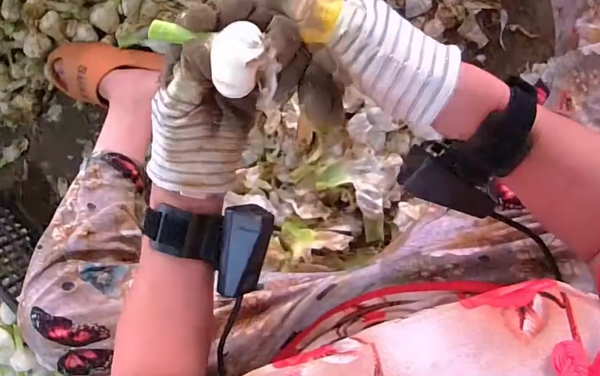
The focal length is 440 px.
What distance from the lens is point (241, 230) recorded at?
1.019 feet

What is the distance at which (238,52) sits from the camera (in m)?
0.255

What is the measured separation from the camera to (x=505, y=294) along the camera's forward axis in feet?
0.762

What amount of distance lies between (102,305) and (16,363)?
1.122 ft

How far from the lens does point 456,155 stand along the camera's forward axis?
26.5 cm

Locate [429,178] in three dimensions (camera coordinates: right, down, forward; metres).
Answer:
(0.083, -0.005, 0.275)

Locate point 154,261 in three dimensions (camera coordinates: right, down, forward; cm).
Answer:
(-10.9, 5.8, 31.7)

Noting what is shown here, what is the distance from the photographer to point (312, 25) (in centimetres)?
21.7

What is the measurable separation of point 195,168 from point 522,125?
217 mm

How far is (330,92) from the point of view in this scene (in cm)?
28.2

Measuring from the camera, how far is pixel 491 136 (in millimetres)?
246

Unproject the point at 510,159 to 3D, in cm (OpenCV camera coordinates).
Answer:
(13.2, -1.4, 25.2)

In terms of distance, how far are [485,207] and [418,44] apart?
0.131m

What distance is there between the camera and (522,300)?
218mm

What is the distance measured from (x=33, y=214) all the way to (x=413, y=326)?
0.762 metres

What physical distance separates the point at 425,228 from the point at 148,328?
26.7cm

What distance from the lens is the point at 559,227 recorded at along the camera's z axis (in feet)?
0.899

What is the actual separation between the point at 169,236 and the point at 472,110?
0.226m
